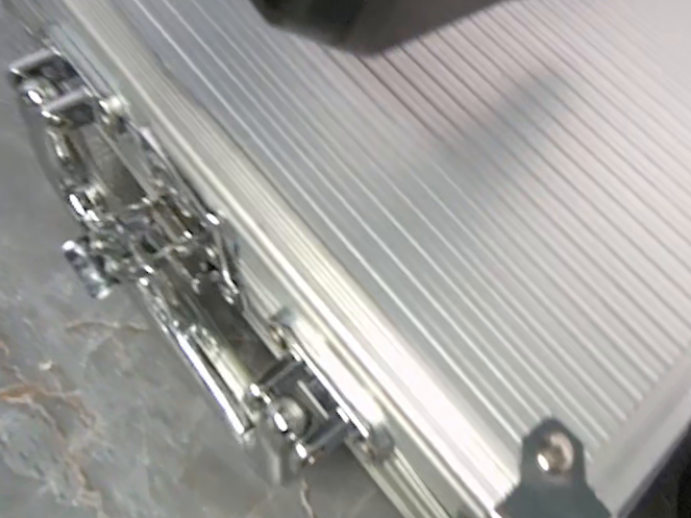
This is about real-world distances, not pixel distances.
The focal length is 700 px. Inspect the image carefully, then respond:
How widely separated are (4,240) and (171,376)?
0.196 ft

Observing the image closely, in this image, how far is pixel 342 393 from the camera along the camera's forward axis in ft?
0.47

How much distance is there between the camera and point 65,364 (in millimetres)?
195

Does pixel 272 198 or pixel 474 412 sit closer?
pixel 474 412

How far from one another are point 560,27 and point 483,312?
0.07 m

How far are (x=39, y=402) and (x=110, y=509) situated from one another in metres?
0.03

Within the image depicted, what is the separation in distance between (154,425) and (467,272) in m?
0.09

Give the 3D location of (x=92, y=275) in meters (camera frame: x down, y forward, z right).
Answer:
(0.003, 0.198, -0.061)

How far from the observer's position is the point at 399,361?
0.13 metres

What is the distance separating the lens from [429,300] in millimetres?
132

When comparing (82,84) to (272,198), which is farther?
(82,84)

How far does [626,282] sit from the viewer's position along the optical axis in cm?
13.2

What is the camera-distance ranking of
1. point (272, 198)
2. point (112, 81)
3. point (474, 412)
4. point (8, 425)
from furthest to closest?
point (8, 425)
point (112, 81)
point (272, 198)
point (474, 412)

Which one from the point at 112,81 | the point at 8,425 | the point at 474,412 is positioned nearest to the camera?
the point at 474,412

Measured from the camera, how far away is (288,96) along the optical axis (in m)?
0.15

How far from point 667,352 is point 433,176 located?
5.7 centimetres

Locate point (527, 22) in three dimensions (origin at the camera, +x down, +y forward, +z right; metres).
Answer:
(-0.054, 0.163, 0.045)

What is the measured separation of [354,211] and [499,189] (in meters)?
0.03

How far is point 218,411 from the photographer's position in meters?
0.19

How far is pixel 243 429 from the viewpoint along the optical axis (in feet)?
0.57

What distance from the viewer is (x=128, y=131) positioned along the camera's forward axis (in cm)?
17.0

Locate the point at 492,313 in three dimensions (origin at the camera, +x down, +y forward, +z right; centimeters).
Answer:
(0.9, 13.1, 2.9)
